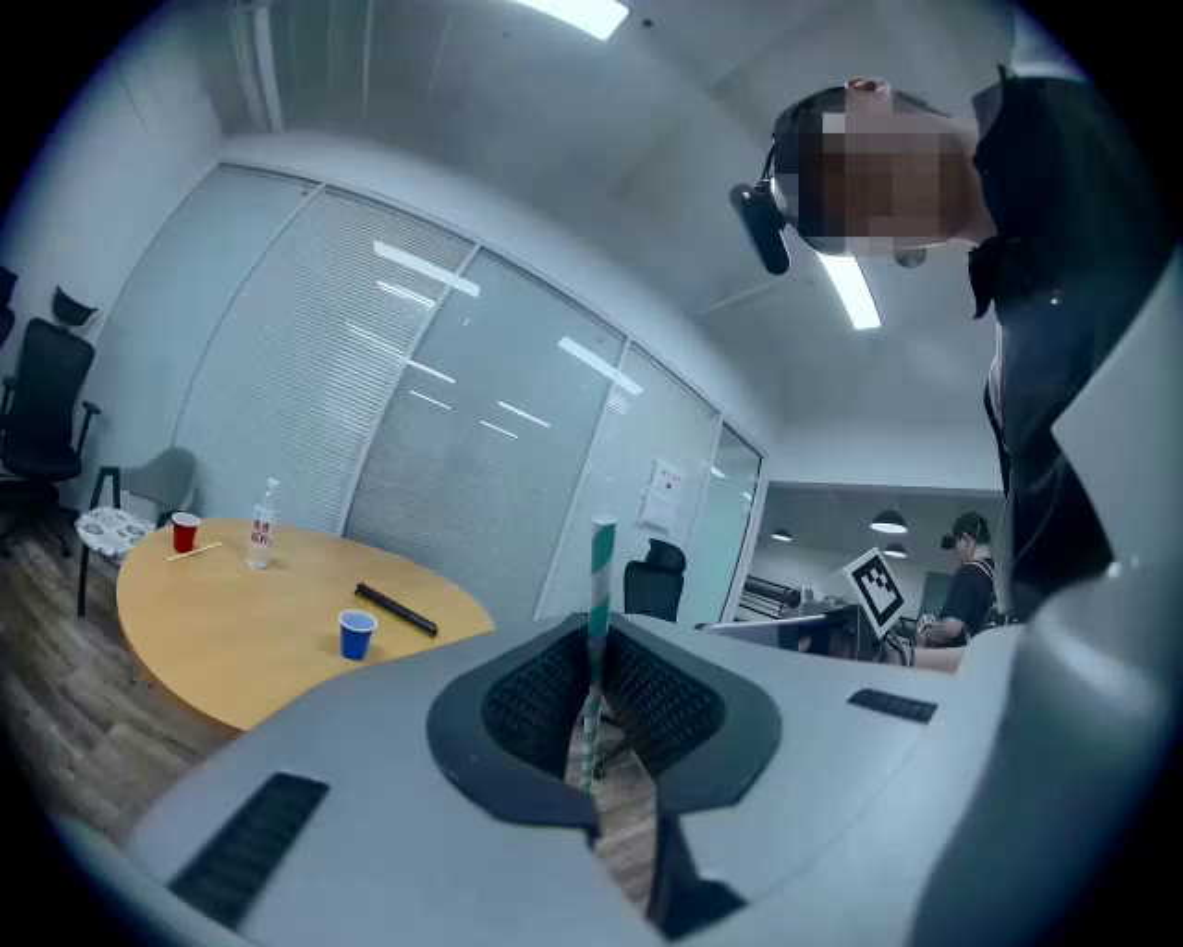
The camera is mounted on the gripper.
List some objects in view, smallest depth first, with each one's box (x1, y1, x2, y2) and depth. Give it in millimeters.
- blue paper cup: [338, 610, 377, 660]; 407 mm
- black office chair: [593, 538, 686, 779]; 1441 mm

